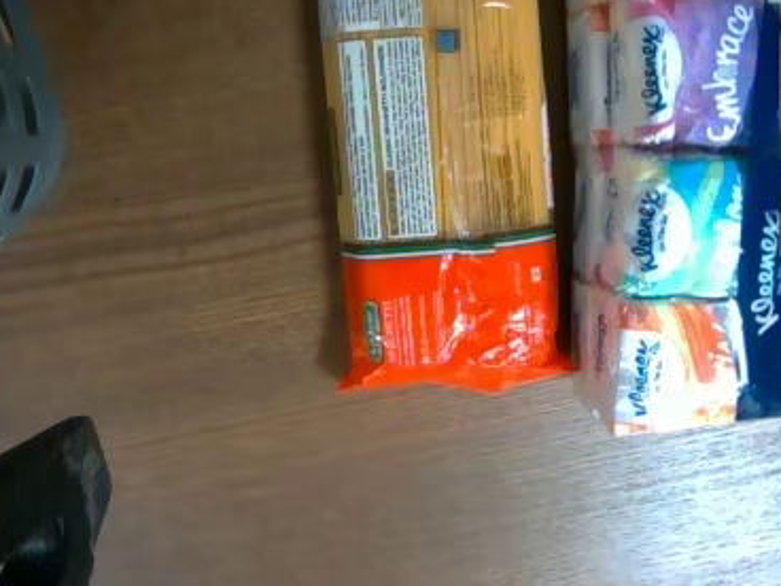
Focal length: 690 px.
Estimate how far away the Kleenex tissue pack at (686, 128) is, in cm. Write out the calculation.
Physical size ≈ 7.7 cm
Edge pixels: (571, 128), (779, 128)
Size in pixels = 779 − 571 = 208 px
Depth = focal length × physical size / size in pixels = 690 × 7.7 / 208 = 25.5 cm
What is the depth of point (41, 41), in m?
0.272
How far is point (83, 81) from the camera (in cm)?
27.6
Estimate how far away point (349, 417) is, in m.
0.300
